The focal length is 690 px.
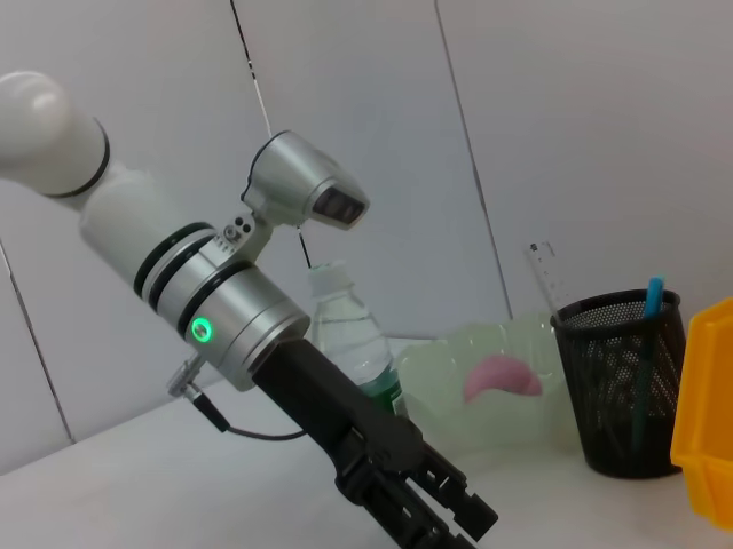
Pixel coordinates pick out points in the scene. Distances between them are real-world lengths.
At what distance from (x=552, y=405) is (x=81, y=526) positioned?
0.426 m

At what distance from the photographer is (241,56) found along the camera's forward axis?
104.2 cm

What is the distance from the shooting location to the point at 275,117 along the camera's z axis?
104.5 cm

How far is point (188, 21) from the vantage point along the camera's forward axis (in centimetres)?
99.8

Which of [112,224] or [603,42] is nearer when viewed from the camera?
[112,224]

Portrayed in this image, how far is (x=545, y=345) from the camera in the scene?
0.661 metres

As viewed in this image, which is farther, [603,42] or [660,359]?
[603,42]

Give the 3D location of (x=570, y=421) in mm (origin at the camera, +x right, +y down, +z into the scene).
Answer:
(148, 109, 524)

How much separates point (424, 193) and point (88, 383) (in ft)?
1.655

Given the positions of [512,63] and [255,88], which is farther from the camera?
[255,88]

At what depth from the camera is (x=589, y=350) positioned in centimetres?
44.3

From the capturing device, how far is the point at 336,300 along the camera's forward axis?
1.624 ft

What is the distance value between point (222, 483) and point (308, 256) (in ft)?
1.697

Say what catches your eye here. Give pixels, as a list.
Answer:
- ruler (542, 264)

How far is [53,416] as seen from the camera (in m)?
0.894

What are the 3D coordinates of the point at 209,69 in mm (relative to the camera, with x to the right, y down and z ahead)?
(-240, -301, 1014)

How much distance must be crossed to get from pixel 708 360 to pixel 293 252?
2.648 feet

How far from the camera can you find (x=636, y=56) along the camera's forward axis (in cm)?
59.4
